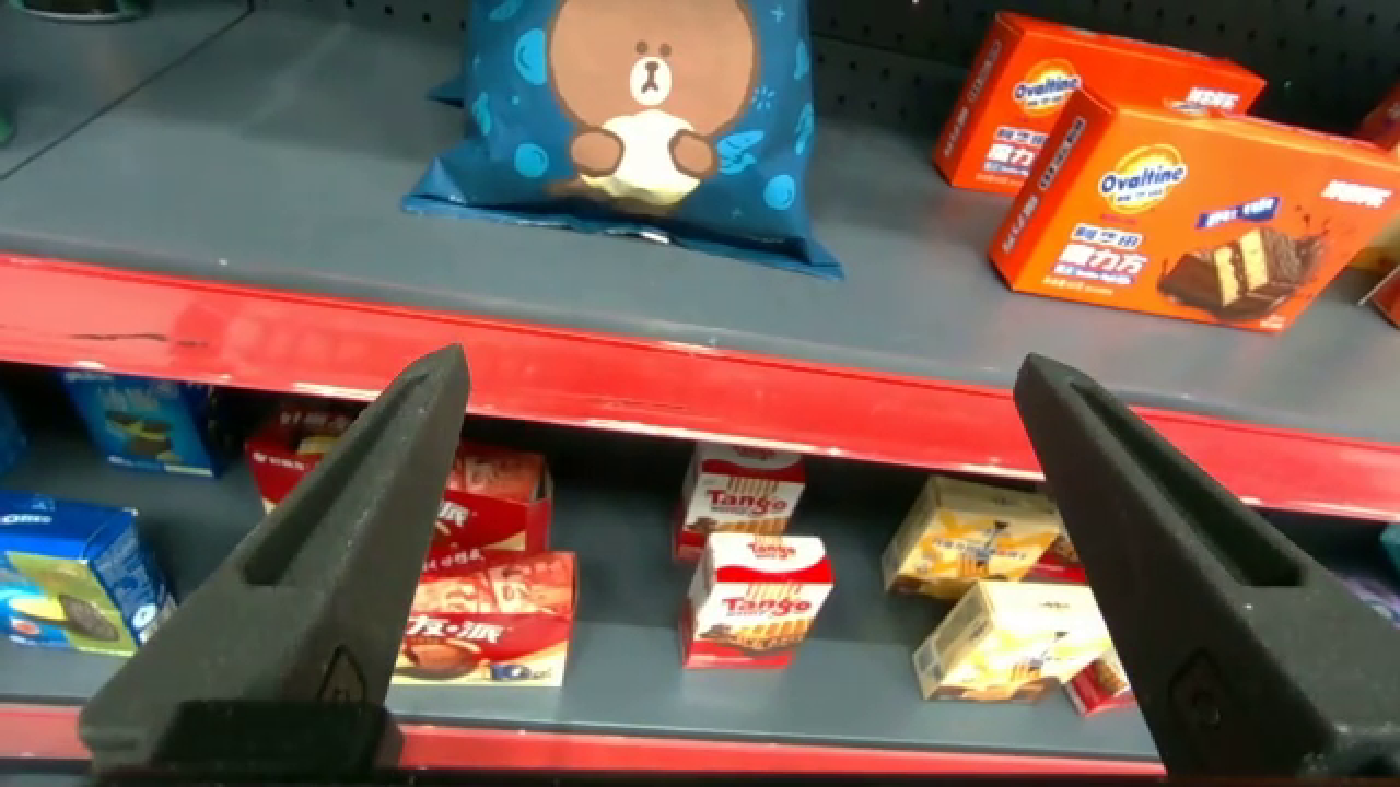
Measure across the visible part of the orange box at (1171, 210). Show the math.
Actual size: about 18.7 cm
Edge pixels: (1025, 183), (1366, 248)
Size in pixels = sqrt((1366 - 1025)^2 + (248 - 183)^2) = 347 px
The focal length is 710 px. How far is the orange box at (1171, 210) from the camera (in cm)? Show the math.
Distance = focal length * actual size / size in pixels = 710 * 18.7 / 347 = 38.3 cm
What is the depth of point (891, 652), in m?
0.677
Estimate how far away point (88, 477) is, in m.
0.622
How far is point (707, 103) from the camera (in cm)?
31.2
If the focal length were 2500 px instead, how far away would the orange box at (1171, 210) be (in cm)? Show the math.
Distance = focal length * actual size / size in pixels = 2500 * 18.7 / 347 = 134.7 cm
